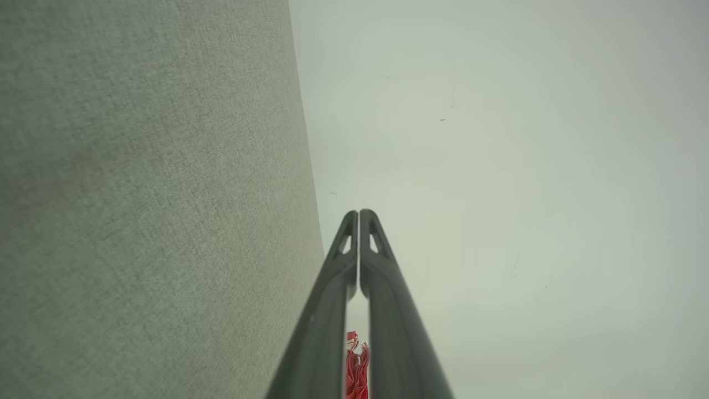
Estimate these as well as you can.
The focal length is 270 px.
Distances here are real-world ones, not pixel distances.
### Find the distance between the spot at pixel x=616, y=284 and the spot at pixel x=614, y=24. No need to be exact. Answer in a sentence.
A string stretched from the spot at pixel x=616, y=284 to the spot at pixel x=614, y=24 would measure 45 cm.

### For this image, is the camera closer to the spot at pixel x=586, y=325 or not, when compared with the spot at pixel x=642, y=246?
no

### Which of these two is further from the camera: the spot at pixel x=614, y=24, the spot at pixel x=616, y=284? Answer in a sentence.
Between the spot at pixel x=616, y=284 and the spot at pixel x=614, y=24, the one that lies farther from the camera is the spot at pixel x=616, y=284.

### Check: the spot at pixel x=539, y=143 nearer than 100 cm to camera?
yes

### The spot at pixel x=604, y=242 — depth? No need to be exact. Answer in a sentence.
The spot at pixel x=604, y=242 sits 46 cm from the camera.

